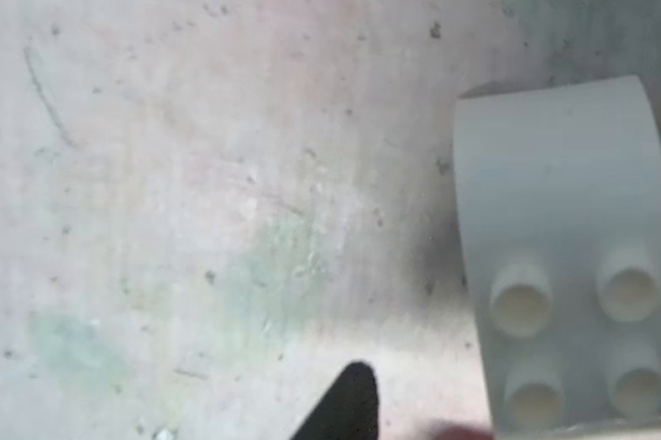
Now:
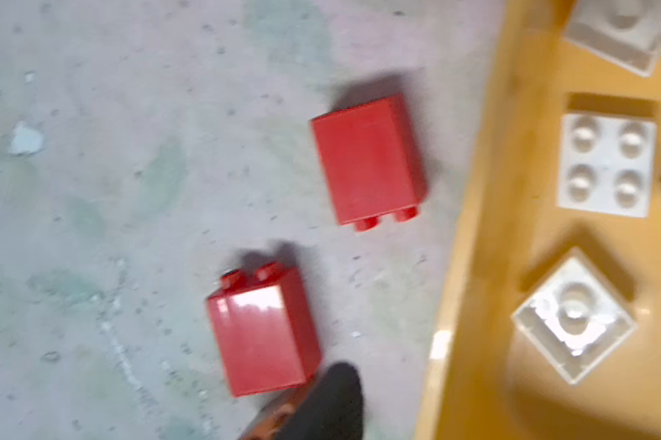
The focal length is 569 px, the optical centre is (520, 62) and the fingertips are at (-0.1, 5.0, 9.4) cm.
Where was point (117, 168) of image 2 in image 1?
[157, 262]
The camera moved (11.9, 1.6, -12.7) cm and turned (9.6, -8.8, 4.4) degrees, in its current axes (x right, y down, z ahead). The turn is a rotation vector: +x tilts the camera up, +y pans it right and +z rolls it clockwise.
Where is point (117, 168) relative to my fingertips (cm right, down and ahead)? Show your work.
In image 1: (157, 262)
Lens distortion: small
With the camera's turn undone = (157, 262) rotated by (-9.6, 8.8, -4.4) degrees = (267, 380)
Disparity in y = 380 − 168 = 212 px
Pixels from centre = 380 − 62 = 318 px
Depth = (focal length × move down − pixels from centre × move ahead) / disparity = (569 × 1.6 − 318 × (-12.7)) / 212 = (910.4 − (-4038.6)) / 212 = 4949 / 212 = 23.3 cm
Right of the camera ≈ -16.6 cm
Down from the camera ≈ 4.0 cm
Offset = (right, down, depth) − fingertips = (-16.6, 4.0, 23.3) − (-0.1, 5.0, 9.4) = (-16.5, -1.0, 13.9) cm
Between the fingers? no
